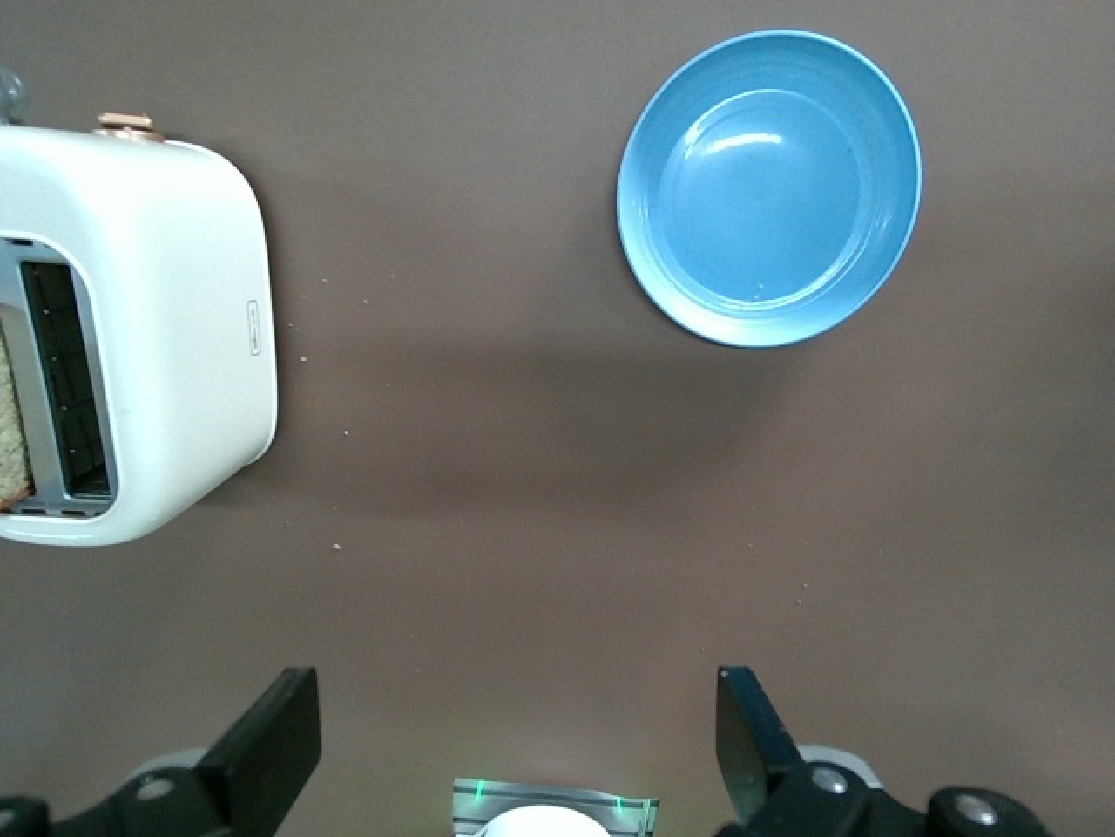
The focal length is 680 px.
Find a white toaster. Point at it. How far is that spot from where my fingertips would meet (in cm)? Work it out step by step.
Where the fingertips would meet: at (521, 681), depth ≈ 16.4 cm
White toaster: at (136, 323), depth ≈ 34.4 cm
Ahead = object depth - fingertip depth = 34.4 - 16.4 = 18.0 cm
Right of the fingertips ≈ -20.9 cm
Down from the fingertips ≈ -11.5 cm
Total distance = √(ahead² + right² + down²) = √(18.0² + (-20.9)² + (-11.5)²) = 29.9 cm
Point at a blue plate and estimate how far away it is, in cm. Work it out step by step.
Location: (772, 166)
Opposite edges: (619, 189), (920, 189)
Apparent size = 920 - 619 = 301 px
True size ≈ 19.7 cm
Distance from the camera = focal length · true size / apparent size = 680 · 19.7 / 301 = 44.5 cm
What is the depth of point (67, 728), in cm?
62.8
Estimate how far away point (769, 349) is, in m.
0.500
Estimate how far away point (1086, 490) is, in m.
0.530
